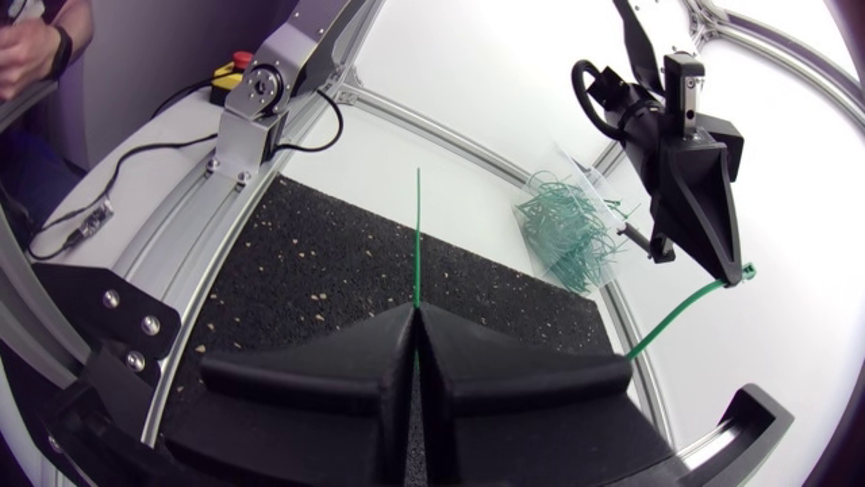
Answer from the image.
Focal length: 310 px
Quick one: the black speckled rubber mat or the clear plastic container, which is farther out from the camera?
clear plastic container
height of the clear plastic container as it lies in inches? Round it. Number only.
7
